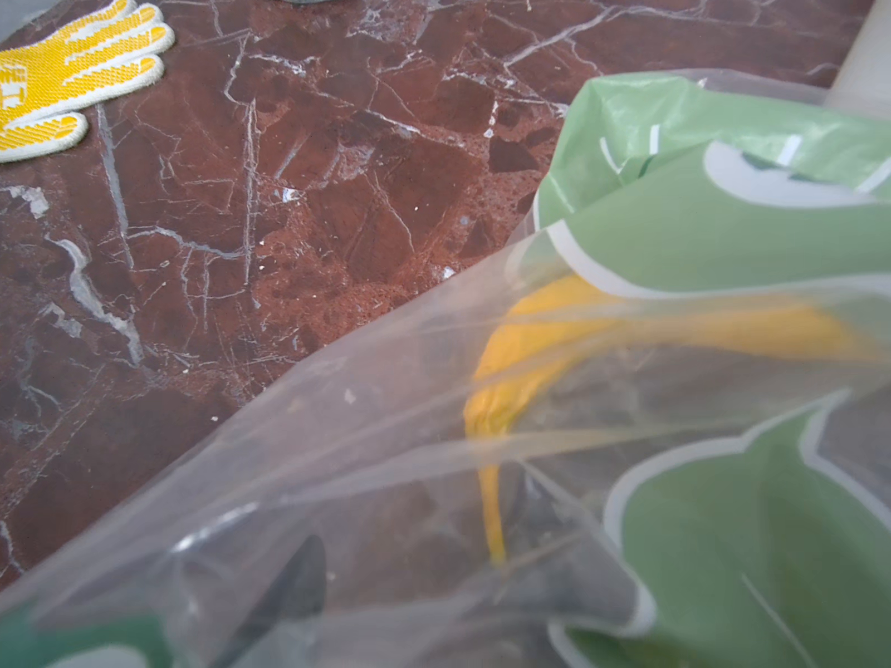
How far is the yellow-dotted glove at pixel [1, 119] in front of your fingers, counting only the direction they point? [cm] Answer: 25.6 centimeters
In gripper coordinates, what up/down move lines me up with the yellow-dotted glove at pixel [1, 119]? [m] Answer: 0.099 meters up
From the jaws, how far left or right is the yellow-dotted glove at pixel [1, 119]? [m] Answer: 0.317 meters to the left
